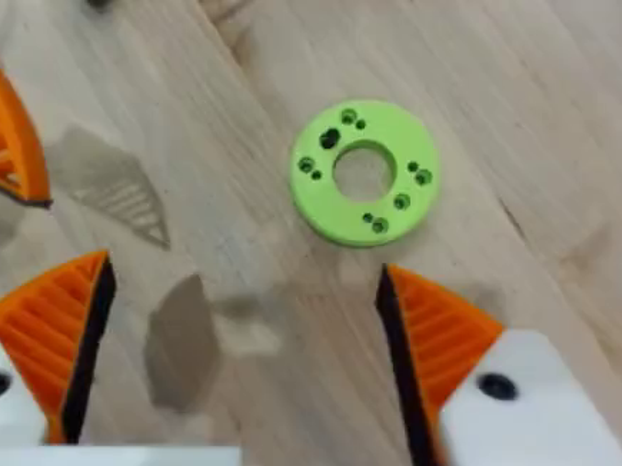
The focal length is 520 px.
Compute the depth of the green disc at <365, 123> in camera coordinates. Measure in centimetres. Answer in a sentence. The depth is 31.8 centimeters.
Hey, how wide's the green disc at <365, 123> in centimetres? Answer in a sentence. I'd say 8.7 centimeters.
